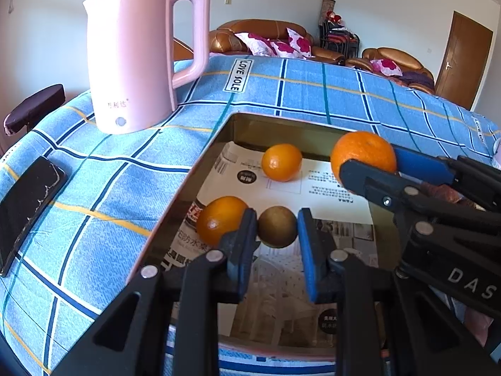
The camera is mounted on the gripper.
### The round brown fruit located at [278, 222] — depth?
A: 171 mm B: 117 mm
B

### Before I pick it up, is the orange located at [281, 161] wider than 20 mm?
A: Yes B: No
A

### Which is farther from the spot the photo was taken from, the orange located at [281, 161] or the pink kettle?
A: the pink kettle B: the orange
A

